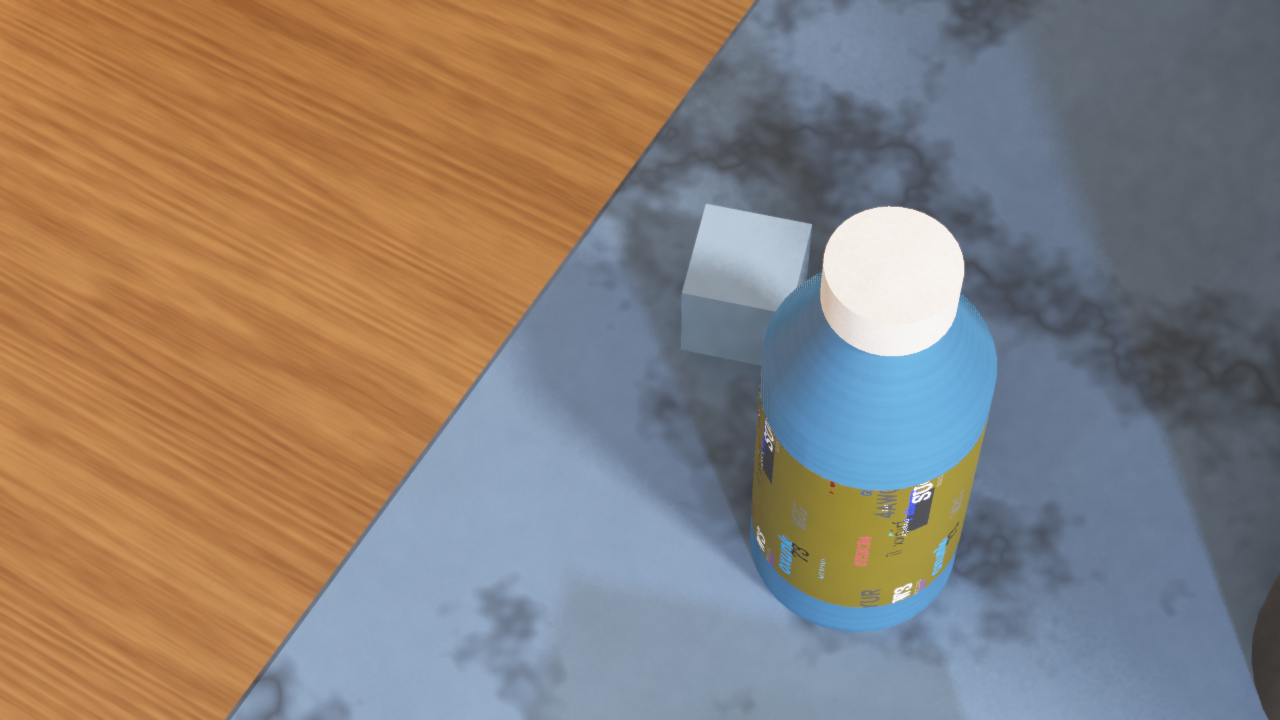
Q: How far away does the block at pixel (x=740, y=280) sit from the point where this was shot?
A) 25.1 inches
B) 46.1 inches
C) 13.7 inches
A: A)
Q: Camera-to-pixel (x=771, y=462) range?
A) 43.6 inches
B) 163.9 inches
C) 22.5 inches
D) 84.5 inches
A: C)
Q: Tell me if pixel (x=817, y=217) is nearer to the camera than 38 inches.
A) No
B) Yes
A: B)
